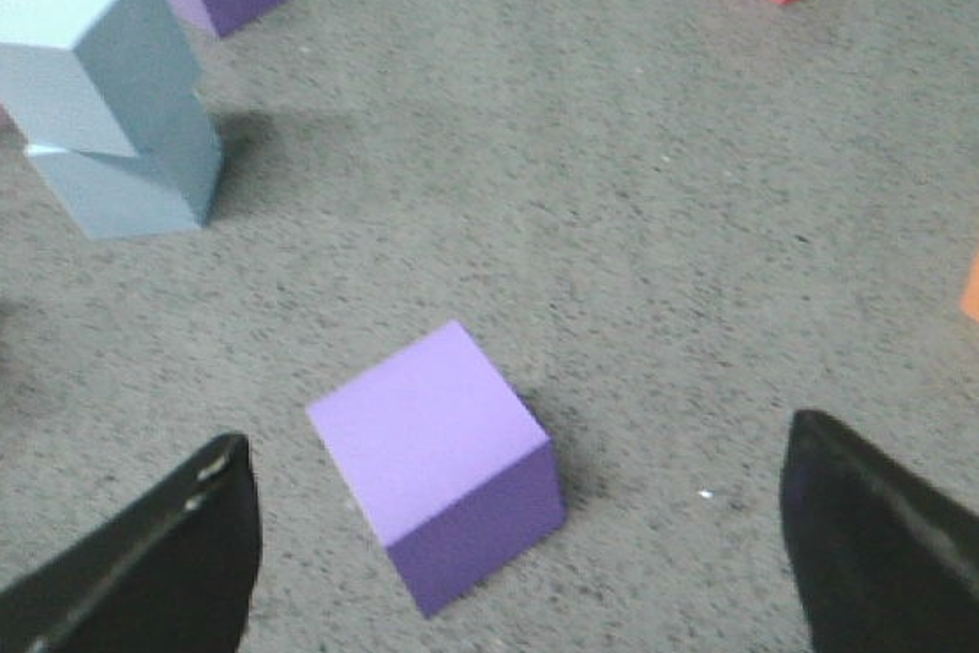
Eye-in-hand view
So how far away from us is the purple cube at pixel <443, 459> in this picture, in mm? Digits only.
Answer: 275
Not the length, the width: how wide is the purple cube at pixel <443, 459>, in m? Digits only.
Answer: 0.059
